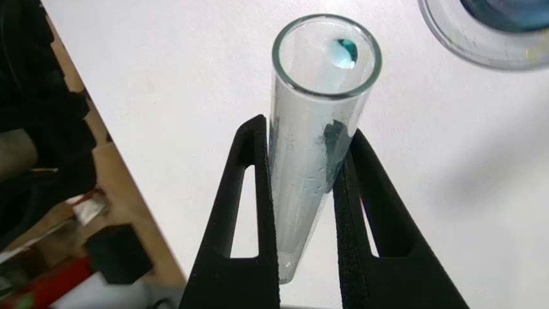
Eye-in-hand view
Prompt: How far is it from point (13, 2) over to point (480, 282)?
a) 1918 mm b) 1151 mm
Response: b)

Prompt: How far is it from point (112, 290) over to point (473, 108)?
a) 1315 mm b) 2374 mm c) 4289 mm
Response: b)

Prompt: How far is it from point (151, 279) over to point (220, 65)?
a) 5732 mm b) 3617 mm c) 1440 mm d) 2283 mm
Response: d)

